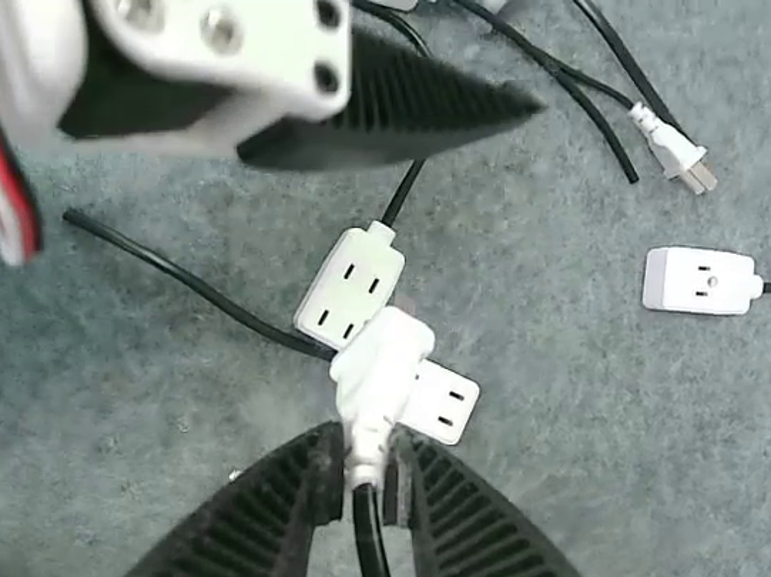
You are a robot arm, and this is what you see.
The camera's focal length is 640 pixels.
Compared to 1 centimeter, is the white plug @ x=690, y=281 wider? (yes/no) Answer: yes
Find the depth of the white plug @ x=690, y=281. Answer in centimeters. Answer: 30.3 centimeters or so.
